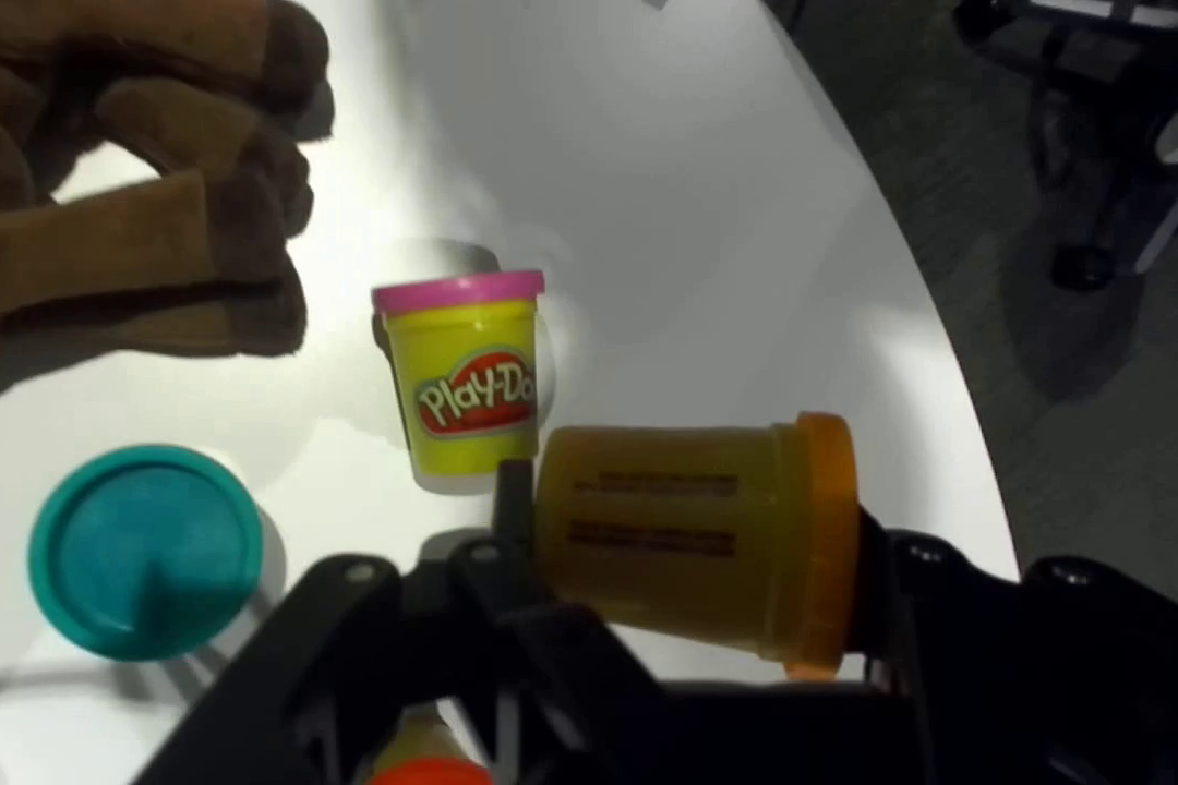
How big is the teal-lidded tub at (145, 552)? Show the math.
Actual span ≈ 5.0 cm
Edges: (145, 445), (145, 661)
Apparent span = 661 − 445 = 216 px
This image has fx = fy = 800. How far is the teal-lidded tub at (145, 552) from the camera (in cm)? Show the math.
Depth = focal length × actual span / apparent span = 800 × 5.0 / 216 = 18.5 cm
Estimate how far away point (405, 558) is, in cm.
25.3
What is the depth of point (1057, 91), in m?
1.232
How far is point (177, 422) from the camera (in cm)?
23.9
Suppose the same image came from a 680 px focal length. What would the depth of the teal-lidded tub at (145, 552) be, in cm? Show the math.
Depth = focal length × actual span / apparent span = 680 × 5.0 / 216 = 15.7 cm
